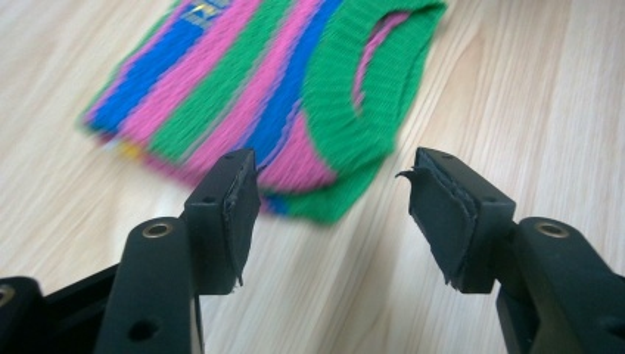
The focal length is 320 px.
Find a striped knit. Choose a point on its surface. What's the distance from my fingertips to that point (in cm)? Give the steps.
Where the fingertips would meet: pixel (341, 182), depth: about 11.2 cm
Striped knit: pixel (243, 89), depth: about 14.9 cm
Forward = object depth - fingertip depth = 14.9 - 11.2 = 3.7 cm
Right of the fingertips: about -4.2 cm
Down from the fingertips: about -4.3 cm
Straight-line distance = sqrt(forward^2 + right^2 + down^2) = sqrt(3.7^2 + (-4.2)^2 + (-4.3)^2) = 7.1 cm
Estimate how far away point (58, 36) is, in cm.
19.7
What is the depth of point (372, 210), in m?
0.137
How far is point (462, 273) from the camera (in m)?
0.076
